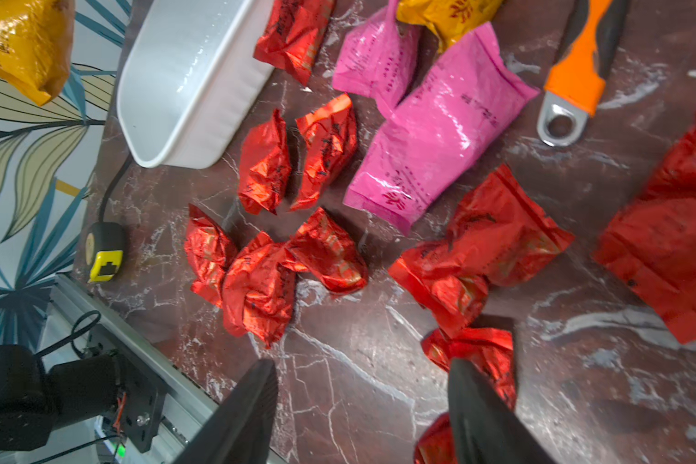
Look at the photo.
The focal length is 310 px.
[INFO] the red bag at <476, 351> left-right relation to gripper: right
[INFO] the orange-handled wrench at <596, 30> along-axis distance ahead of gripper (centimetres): 12.9
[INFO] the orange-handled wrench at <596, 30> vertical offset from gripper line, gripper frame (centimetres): up: 8.8
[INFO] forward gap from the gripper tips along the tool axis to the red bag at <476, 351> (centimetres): 5.9
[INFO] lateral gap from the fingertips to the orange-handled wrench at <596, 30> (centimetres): right: 12.8
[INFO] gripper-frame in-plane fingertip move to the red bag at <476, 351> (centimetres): right: 6.5 / down: 6.4
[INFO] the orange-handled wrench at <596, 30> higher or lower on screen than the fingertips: higher
